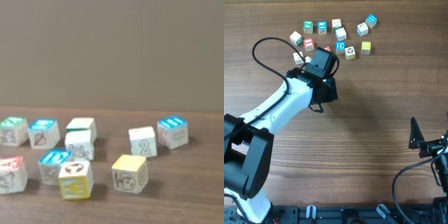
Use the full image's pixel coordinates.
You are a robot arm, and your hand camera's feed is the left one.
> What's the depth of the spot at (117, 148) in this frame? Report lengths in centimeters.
About 55.8 centimeters.
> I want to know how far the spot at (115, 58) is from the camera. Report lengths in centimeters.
About 65.7 centimeters.
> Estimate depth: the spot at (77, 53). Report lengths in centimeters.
About 67.8 centimeters.
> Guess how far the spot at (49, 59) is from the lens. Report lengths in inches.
About 27.6 inches.
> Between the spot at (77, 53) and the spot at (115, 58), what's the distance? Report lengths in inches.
About 2.4 inches.
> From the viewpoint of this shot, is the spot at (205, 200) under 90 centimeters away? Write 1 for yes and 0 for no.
1
